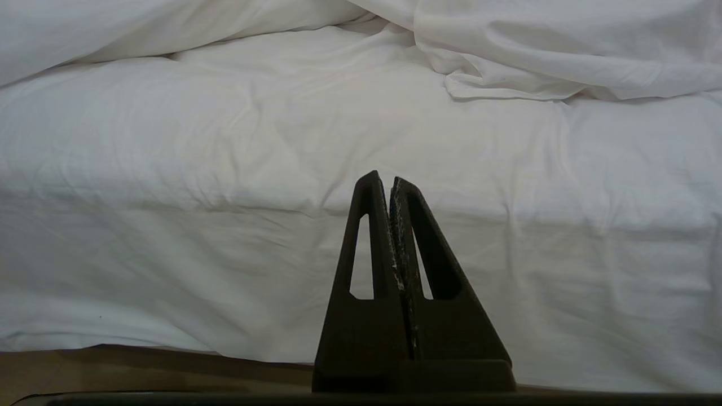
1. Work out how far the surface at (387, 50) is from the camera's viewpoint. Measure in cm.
Depth: 42.2 centimetres.
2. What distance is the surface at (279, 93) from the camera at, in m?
Close to 0.348 metres.
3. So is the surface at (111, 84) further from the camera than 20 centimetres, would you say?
Yes
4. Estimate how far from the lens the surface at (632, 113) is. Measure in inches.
The camera is 12.7 inches from the surface at (632, 113).
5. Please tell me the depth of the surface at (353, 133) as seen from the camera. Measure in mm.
Roughly 311 millimetres from the viewpoint.
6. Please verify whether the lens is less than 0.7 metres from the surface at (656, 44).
Yes
